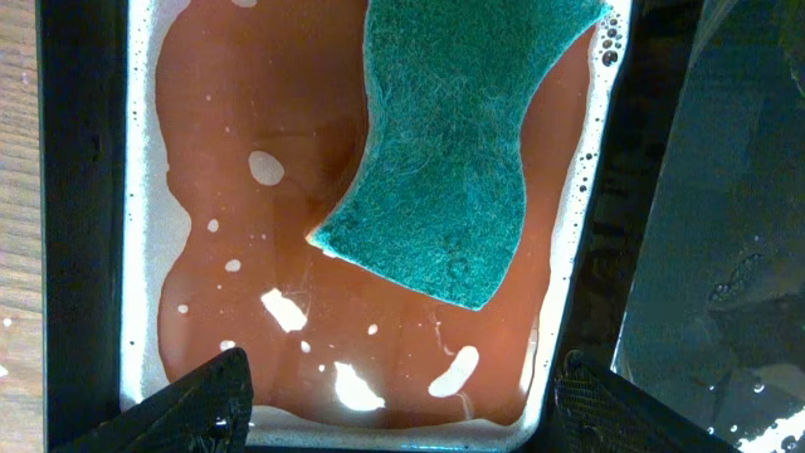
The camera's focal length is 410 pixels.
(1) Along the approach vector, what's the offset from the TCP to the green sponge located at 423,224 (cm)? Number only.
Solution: 4.9
